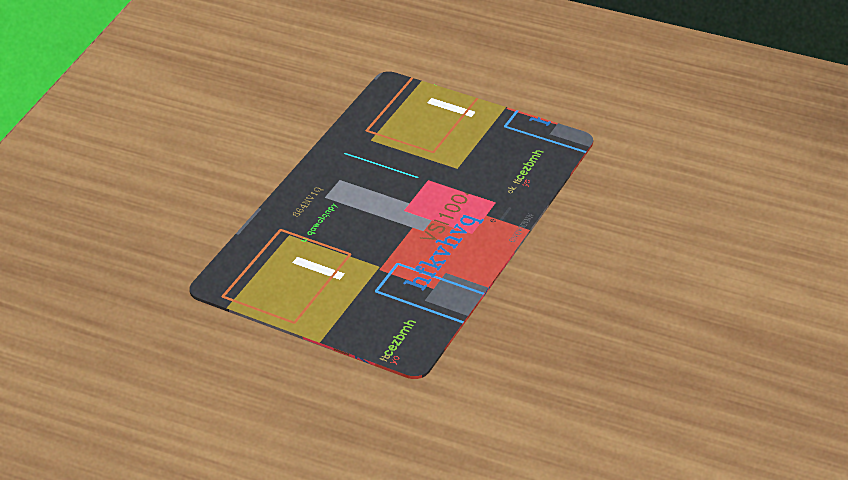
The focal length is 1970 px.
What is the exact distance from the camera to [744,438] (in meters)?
0.370

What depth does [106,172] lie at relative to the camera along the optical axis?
428mm

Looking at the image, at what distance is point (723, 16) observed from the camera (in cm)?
62.7

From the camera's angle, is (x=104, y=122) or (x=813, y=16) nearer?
(x=104, y=122)

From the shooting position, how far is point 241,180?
1.398 ft

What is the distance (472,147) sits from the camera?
434mm

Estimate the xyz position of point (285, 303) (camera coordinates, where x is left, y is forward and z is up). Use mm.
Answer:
(28, 396, -13)

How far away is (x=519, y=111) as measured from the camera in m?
0.444

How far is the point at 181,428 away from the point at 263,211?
6.3cm

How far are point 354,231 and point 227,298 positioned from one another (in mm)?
33

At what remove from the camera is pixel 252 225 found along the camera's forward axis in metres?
0.414

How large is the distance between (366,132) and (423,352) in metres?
0.071

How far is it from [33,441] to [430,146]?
115 millimetres

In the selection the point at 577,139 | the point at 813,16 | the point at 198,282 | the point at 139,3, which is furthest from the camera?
the point at 813,16

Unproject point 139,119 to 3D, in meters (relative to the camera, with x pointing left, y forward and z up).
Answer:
(0.064, 0.442, 0.027)

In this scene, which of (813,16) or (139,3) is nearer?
(139,3)

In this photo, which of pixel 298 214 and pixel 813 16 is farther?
pixel 813 16

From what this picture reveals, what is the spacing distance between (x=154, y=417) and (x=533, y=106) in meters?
0.124

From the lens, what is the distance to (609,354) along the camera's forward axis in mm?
387

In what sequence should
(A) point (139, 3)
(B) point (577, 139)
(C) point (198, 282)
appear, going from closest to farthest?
(C) point (198, 282) → (B) point (577, 139) → (A) point (139, 3)

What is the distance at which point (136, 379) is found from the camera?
1.248 ft

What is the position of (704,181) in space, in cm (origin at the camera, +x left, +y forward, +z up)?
(-6.1, 42.7, 1.3)

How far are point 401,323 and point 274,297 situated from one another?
0.027m
